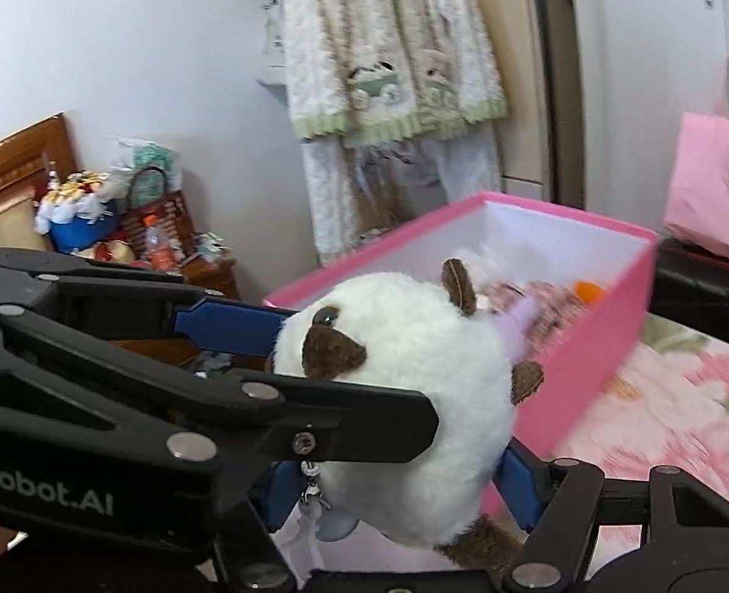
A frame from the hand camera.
camera range to the point at (398, 455): 105 mm
camera range to the point at (31, 156): 1057 mm
camera range to the point at (611, 91): 862 mm
camera range to the point at (638, 270): 328 mm
camera range to the point at (161, 194): 1291 mm
camera range to the point at (178, 14): 1199 mm
distance between the point at (31, 156) and the point at (413, 295): 1426 mm
dist the point at (638, 270) to the point at (611, 91): 768 mm
